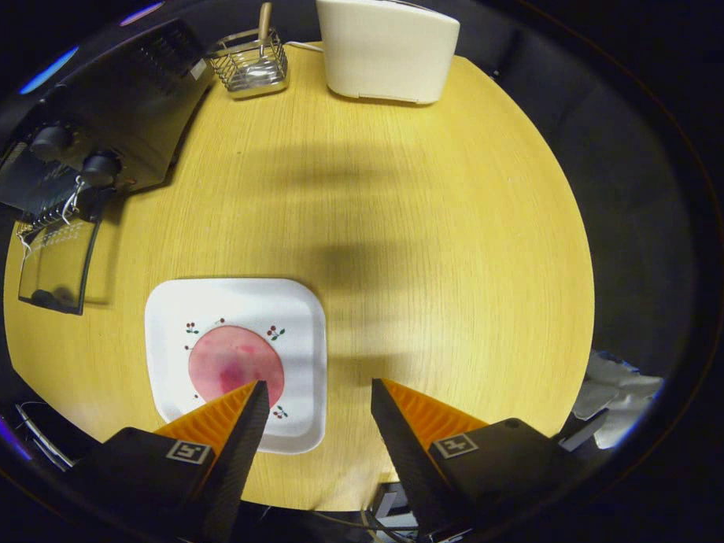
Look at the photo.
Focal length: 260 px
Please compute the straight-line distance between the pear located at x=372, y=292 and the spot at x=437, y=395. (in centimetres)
I can't tell, because I don't see any pear.
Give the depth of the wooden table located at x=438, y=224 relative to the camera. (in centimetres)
20.0 cm.
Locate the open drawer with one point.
I'd need a view that shows the open drawer, and this one doesn't.
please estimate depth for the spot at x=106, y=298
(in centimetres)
18.0 cm.
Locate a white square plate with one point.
x=296, y=326
